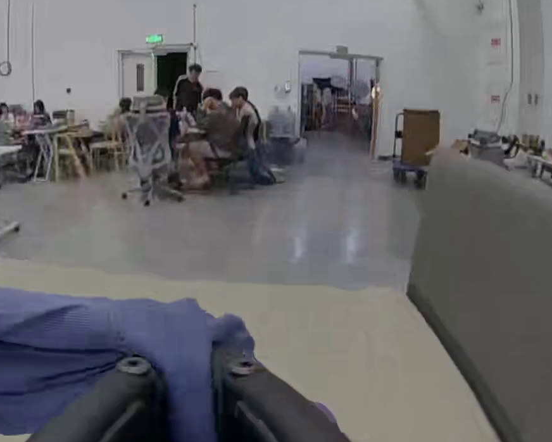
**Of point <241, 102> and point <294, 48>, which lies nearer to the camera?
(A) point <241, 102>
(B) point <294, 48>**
A

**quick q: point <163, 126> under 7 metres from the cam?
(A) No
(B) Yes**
B

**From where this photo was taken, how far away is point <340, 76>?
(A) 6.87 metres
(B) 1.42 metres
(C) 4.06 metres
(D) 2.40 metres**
A

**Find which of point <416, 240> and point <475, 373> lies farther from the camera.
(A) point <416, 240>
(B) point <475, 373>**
A

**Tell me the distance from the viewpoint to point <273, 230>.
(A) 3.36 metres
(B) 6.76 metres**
A

